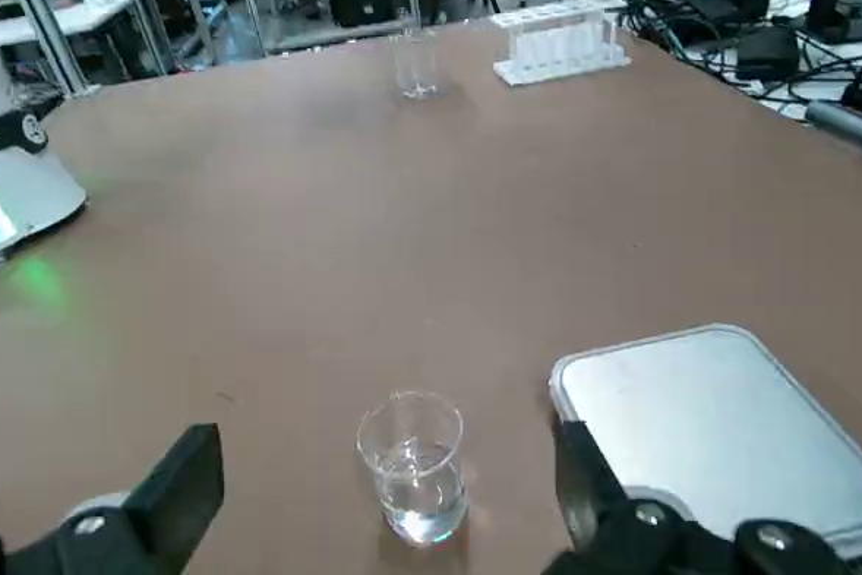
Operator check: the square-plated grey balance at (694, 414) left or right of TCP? right
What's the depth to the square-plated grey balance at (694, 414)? about 335 mm
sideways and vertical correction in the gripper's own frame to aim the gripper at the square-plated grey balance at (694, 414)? right 168 mm; down 78 mm
